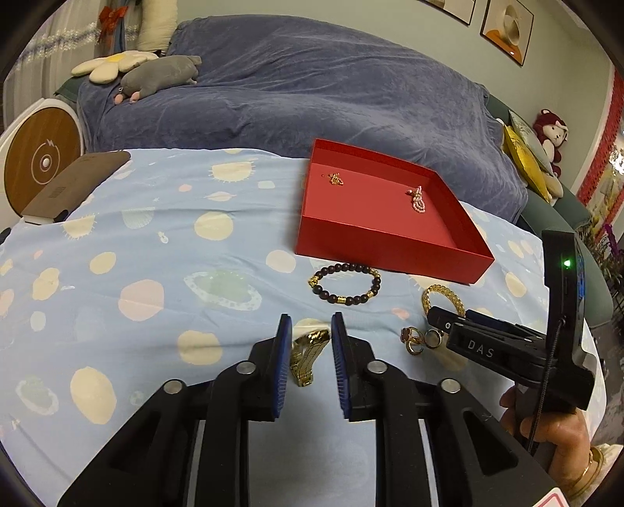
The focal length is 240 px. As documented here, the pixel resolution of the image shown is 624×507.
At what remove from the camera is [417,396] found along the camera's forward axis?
0.068 m

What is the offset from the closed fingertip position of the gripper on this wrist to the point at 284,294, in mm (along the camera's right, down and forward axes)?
(-25, -7, 79)

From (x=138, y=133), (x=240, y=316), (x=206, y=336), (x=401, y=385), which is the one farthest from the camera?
(x=138, y=133)

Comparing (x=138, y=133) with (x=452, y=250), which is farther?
(x=138, y=133)

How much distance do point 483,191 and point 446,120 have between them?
0.477 m

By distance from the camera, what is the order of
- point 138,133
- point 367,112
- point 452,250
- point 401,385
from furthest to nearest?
point 367,112, point 138,133, point 452,250, point 401,385

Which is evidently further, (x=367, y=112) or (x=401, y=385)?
(x=367, y=112)

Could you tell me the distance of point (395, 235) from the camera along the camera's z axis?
221mm

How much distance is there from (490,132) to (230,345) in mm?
1709

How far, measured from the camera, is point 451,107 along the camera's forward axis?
101.2 centimetres

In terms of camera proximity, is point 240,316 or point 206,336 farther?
point 240,316

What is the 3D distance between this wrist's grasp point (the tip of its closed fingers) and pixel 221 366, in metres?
0.081

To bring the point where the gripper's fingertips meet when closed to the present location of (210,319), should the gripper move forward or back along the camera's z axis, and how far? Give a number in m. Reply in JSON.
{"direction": "forward", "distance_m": 0.045}

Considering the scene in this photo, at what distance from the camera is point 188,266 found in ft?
0.675

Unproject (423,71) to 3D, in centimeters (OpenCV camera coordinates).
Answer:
(64.1, -110.5, 96.7)

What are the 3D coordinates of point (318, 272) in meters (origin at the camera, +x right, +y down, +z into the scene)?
(0.005, 0.010, 0.232)

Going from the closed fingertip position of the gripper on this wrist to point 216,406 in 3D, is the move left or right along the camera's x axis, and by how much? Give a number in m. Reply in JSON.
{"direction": "left", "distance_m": 0.028}

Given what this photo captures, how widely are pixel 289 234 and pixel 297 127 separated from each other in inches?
24.68

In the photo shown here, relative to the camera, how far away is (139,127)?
642mm

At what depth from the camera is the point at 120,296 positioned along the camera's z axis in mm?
165

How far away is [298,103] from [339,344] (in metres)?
0.907

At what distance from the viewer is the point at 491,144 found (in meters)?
1.012

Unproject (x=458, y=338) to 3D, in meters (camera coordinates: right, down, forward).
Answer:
(0.101, 0.053, 0.141)

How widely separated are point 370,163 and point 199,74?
1.211 metres

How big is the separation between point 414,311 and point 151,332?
0.791 ft

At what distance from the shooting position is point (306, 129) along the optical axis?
733 mm

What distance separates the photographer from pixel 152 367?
137mm
